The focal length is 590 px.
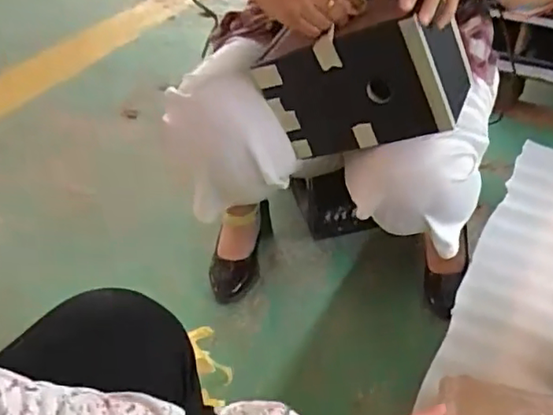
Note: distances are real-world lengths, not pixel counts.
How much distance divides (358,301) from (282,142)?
38.4cm

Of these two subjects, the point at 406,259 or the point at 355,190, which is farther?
the point at 406,259

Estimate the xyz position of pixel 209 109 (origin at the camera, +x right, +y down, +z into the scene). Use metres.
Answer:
(-0.076, -0.115, 0.768)

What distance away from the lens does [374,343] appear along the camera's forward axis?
0.98m

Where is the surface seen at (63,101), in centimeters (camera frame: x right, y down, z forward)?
(-51.6, -25.1, 161.8)

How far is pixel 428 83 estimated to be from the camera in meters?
0.64

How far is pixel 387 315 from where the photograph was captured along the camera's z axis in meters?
1.01

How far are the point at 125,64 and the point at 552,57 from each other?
105.0 centimetres

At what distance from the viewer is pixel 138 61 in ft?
5.11

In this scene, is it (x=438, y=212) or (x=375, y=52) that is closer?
(x=375, y=52)

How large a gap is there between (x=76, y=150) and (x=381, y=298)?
90.1cm

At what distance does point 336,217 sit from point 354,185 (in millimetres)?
363

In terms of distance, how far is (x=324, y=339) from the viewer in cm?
100.8

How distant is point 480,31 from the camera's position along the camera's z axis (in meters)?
0.86

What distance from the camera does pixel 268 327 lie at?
3.349 ft

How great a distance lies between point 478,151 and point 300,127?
22.7cm

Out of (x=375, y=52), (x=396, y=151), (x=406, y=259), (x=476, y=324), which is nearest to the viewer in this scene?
(x=375, y=52)

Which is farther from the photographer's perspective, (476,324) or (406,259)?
(406,259)

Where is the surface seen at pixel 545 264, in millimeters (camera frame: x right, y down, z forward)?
(430, 90, 879)

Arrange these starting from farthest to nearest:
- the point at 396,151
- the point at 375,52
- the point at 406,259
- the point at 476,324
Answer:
the point at 406,259 > the point at 476,324 > the point at 396,151 > the point at 375,52

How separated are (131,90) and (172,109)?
807 millimetres

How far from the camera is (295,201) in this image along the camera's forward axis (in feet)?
3.75

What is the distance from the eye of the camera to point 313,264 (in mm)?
1082
